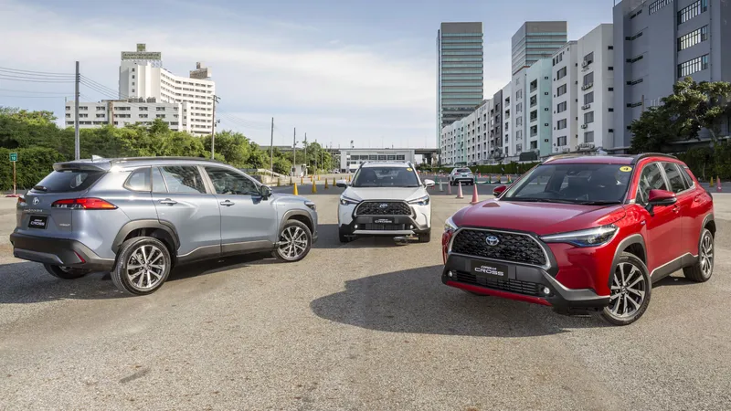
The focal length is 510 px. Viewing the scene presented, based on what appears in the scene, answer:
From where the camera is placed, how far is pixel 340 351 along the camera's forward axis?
4.20m

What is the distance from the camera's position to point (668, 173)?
6207 mm

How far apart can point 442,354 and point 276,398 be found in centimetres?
145

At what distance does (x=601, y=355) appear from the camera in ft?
13.5

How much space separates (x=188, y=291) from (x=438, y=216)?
10585 mm

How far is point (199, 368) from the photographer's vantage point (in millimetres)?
3836

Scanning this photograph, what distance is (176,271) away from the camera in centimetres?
775

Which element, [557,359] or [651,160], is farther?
[651,160]

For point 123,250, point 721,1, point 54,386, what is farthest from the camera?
point 721,1

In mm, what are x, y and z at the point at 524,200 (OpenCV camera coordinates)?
(1785, -56, 5738)

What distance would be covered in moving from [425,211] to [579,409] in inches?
265

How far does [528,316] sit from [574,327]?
1.54 feet

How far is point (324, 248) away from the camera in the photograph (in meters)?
9.88

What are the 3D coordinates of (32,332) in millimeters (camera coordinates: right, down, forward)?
(-3092, 1183, 4758)

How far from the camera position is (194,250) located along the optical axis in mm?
6699

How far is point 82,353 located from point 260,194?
400cm

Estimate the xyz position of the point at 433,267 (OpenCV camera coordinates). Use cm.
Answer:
(104, 94, 784)

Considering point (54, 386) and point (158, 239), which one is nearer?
point (54, 386)

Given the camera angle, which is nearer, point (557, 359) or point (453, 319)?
point (557, 359)

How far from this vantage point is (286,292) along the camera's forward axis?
6301mm

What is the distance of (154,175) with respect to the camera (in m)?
6.50

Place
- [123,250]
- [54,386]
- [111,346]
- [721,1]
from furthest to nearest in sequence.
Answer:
[721,1], [123,250], [111,346], [54,386]

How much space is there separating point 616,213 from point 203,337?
13.0 ft
